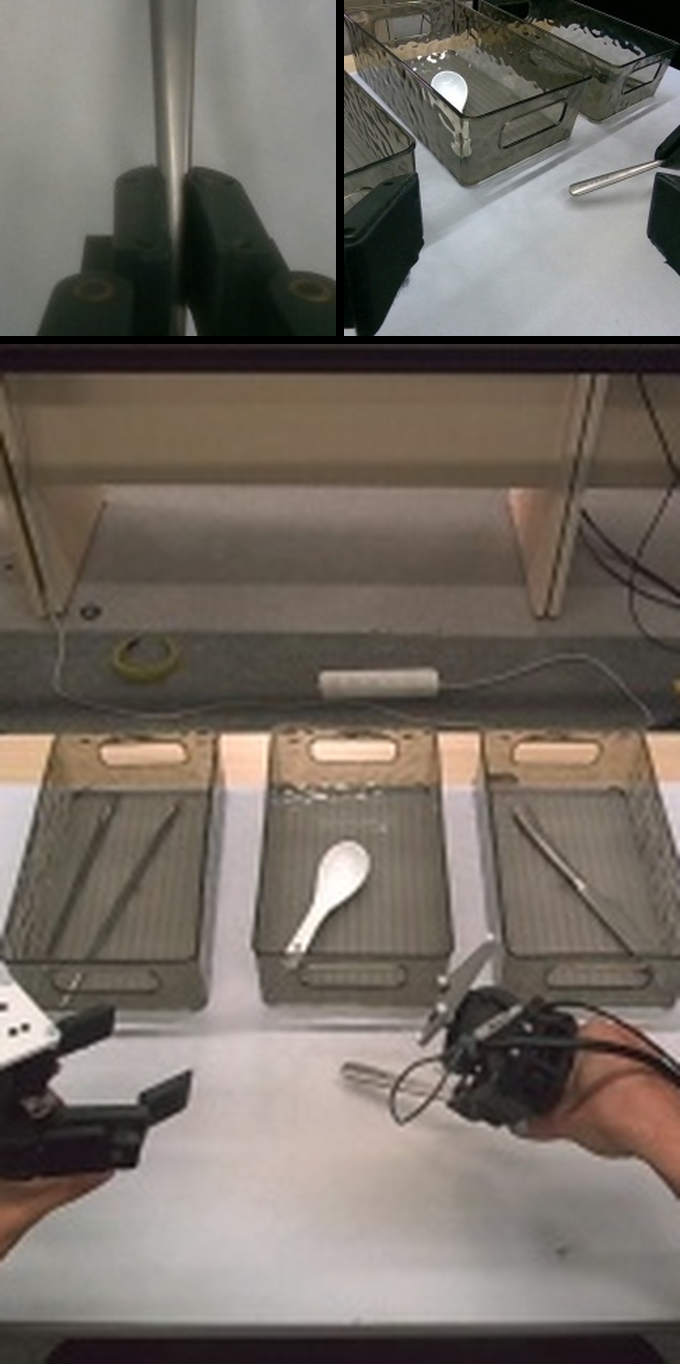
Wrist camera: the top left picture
[request] Tell me whether the spot at pixel [77, 244] is closer to the camera than the silver handle at pixel [172, 35].
(A) No
(B) Yes
[reply] A
[request] I'm checking: the spot at pixel [91, 316] further than 1 inch from the camera?
(A) Yes
(B) No
[reply] A
[request] How far into the scene is the spot at pixel [82, 147], counting from the camera?
(A) 3 inches
(B) 5 inches
(C) 2 inches
[reply] B
